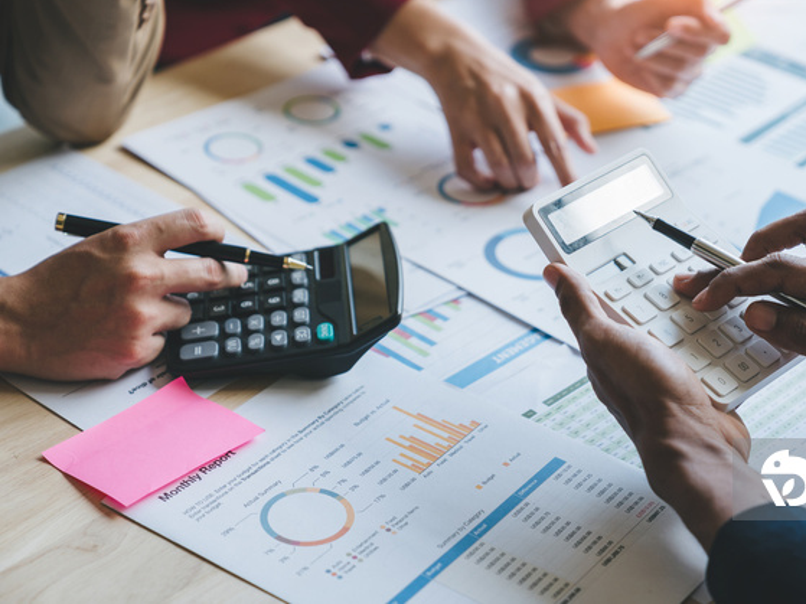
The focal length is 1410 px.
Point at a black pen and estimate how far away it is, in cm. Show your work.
Pixel: (195, 247)
Edge pixels: (56, 221), (310, 267)
Size in pixels = √((310 - 56)² + (267 - 221)²) = 258 px
True size ≈ 14.0 cm
Distance = focal length · true size / size in pixels = 1410 · 14.0 / 258 = 76.5 cm
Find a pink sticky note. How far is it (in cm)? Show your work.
Pixel: (152, 444)
Edge pixels: (56, 467), (244, 418)
Size in pixels = √((244 - 56)² + (467 - 418)²) = 194 px
True size ≈ 9.8 cm
Distance = focal length · true size / size in pixels = 1410 · 9.8 / 194 = 71.2 cm
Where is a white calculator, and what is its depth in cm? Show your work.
Pixel: (649, 271)
Edge pixels: (571, 185), (759, 387)
Size in pixels = √((759 - 571)² + (387 - 185)²) = 276 px
True size ≈ 14.9 cm
Distance = focal length · true size / size in pixels = 1410 · 14.9 / 276 = 76.1 cm
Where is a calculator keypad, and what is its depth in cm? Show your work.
Pixel: (691, 326)
Edge pixels: (622, 271), (766, 376)
Size in pixels = √((766 - 622)² + (376 - 271)²) = 178 px
True size ≈ 9.4 cm
Distance = focal length · true size / size in pixels = 1410 · 9.4 / 178 = 74.5 cm
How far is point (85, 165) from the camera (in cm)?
90.9
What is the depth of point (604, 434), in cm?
75.1
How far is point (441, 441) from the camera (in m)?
0.731
